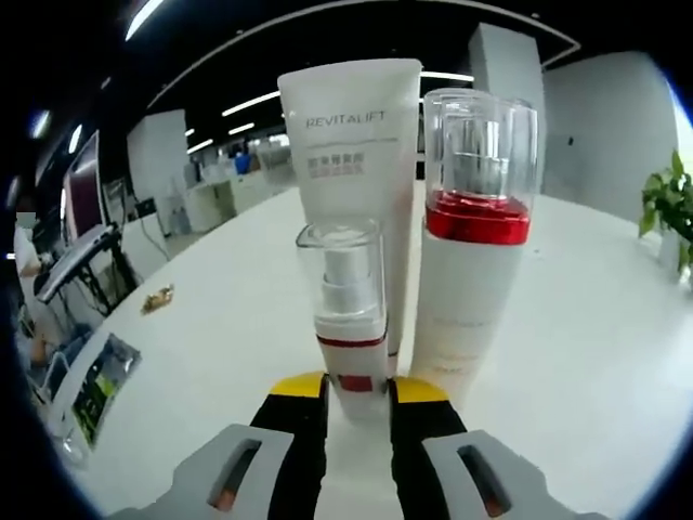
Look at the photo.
Q: How far off is the spot at pixel <338, 384> from whoever took this picture (millimeters)? Use a full sentence.
A: Measured from the camera, the spot at pixel <338, 384> is 97 mm away.
Q: Tell me how far it is between the spot at pixel <472, 390> and the spot at pixel <338, 384>. In millimeters, please. Use a full sentence.
A: Going straight from the spot at pixel <472, 390> to the spot at pixel <338, 384> covers 105 mm.
Q: how much further back is the spot at pixel <185, 233> compared to the spot at pixel <280, 260>
In millimeters, please. Use a full sentence.
A: The range offset of the spot at pixel <185, 233> beyond the spot at pixel <280, 260> is 2625 mm.
Q: Quick one: depth of the spot at pixel <223, 274> (millimeters)? Use a full sentence.
A: Along the camera's viewing axis, the spot at pixel <223, 274> is 305 mm out.
Q: Note to self: check how much farther the spot at pixel <297, 293> is from the camera than the spot at pixel <472, 390>. In millimeters, please. Use a full sentence.
A: Subtracting the depth of the spot at pixel <472, 390> from that of the spot at pixel <297, 293> gives 119 mm.
Q: How far back from the lens is the spot at pixel <387, 220> (millimeters)? Use a full sentence.
A: The spot at pixel <387, 220> has a depth from the camera of 89 mm.
Q: Please compute the straight-line distance between the spot at pixel <185, 233> and the spot at pixel <280, 260>. In millimeters, please. Use a full sentence.
A: distance from the spot at pixel <185, 233> to the spot at pixel <280, 260> is roughly 3878 mm
Q: Estimate how far the spot at pixel <223, 274> lies from the spot at pixel <387, 220> in the physical scene. In millimeters, please. Use a full sentence.
A: The estimated distance from the spot at pixel <223, 274> to the spot at pixel <387, 220> is 309 mm.
